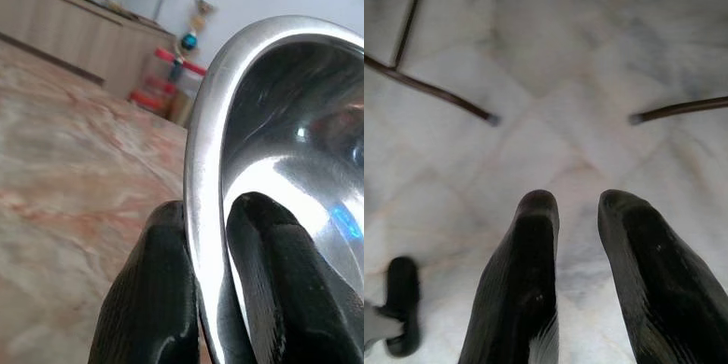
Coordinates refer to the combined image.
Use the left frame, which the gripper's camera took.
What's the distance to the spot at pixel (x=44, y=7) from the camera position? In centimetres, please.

About 102.0 centimetres.

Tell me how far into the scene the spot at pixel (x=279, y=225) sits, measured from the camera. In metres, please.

The spot at pixel (x=279, y=225) sits about 0.077 metres away.

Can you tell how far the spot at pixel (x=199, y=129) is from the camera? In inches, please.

Somewhere near 3.3 inches.

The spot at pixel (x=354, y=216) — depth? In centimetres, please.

Maybe 16.5 centimetres.

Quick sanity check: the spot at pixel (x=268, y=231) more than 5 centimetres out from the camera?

Yes.

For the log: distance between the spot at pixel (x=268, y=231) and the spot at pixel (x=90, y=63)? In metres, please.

Estimated: 1.056 metres.

